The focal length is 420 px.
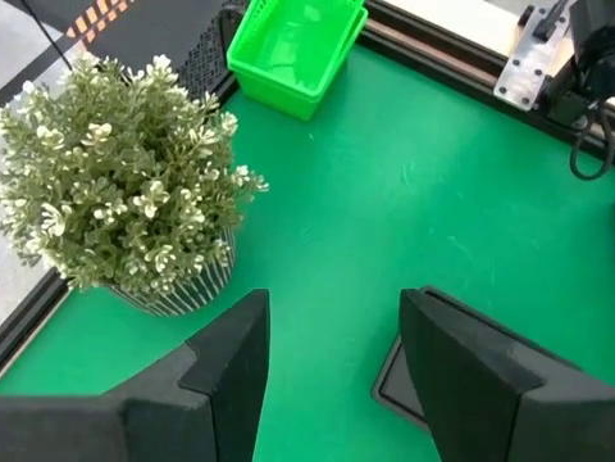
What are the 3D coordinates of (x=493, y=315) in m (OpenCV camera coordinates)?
(0.193, 0.087, 0.431)

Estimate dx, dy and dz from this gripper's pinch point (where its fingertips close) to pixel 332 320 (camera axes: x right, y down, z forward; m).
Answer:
(0.018, 0.069, 0.308)

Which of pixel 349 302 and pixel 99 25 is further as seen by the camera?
pixel 99 25

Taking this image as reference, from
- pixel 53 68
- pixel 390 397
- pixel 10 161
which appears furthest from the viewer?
pixel 53 68

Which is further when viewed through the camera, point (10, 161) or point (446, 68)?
point (446, 68)

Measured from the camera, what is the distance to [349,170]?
48.6cm

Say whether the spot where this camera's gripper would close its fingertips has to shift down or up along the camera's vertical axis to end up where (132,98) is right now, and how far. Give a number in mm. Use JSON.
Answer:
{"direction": "up", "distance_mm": 98}

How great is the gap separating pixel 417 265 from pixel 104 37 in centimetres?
167.5

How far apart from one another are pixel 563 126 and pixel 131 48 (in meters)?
1.577

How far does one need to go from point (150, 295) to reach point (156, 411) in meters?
0.257

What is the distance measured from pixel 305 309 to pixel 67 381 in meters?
0.234

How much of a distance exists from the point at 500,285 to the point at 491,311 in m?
0.031

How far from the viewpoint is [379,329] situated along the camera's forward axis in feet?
1.370

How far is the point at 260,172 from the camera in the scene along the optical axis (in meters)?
0.475

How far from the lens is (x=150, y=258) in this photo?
241 millimetres

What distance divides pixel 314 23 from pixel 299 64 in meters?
0.067

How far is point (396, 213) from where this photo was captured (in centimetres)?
46.8

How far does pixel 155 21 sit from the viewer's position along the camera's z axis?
164.5 cm

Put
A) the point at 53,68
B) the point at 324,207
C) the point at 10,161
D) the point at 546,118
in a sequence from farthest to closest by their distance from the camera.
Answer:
the point at 53,68 > the point at 546,118 > the point at 324,207 > the point at 10,161

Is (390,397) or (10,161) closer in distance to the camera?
(10,161)

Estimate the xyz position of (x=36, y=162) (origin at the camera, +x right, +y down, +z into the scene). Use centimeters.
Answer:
(-15.0, -3.8, 22.4)

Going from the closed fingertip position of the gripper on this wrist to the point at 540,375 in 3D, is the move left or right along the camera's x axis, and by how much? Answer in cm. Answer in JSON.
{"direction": "right", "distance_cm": 2.7}

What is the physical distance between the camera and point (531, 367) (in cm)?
6.4

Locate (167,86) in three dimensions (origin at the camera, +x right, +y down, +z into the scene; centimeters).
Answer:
(-9.2, -9.5, 27.0)

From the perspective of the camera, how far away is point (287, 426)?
37.7 cm

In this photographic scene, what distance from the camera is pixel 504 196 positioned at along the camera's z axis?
0.486m

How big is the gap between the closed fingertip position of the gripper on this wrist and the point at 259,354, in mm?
29
